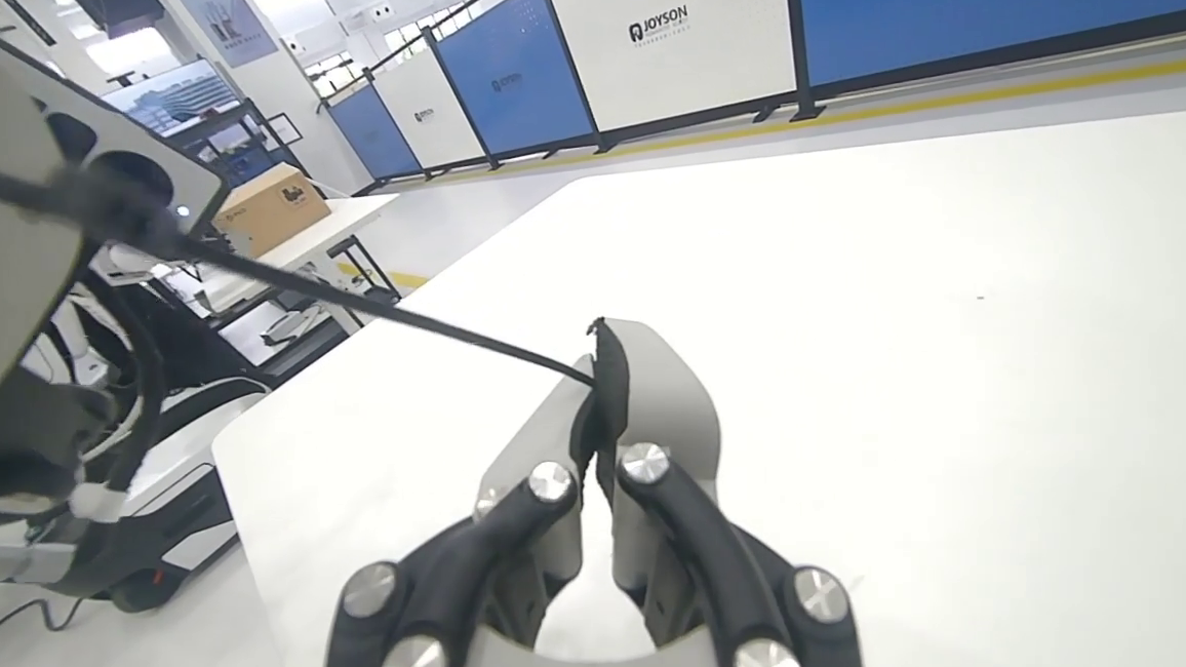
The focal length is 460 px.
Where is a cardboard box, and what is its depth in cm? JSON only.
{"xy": [268, 209], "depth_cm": 139.7}
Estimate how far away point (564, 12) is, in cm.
261.6
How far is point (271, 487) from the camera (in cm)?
36.6
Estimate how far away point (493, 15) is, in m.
2.85
